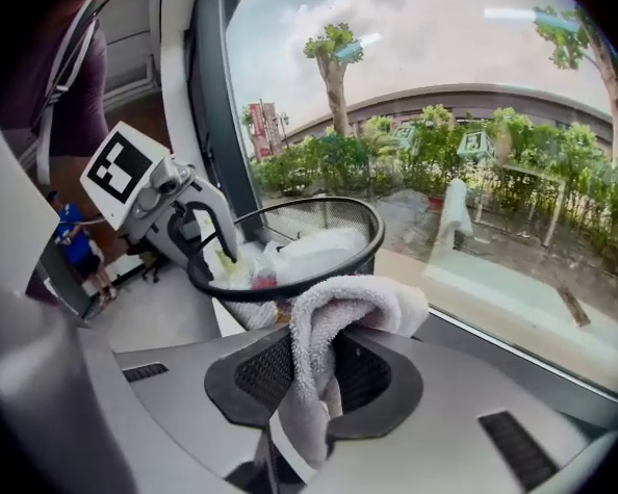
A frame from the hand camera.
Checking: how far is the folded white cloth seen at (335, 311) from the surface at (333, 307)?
3 mm
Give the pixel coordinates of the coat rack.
not in this picture
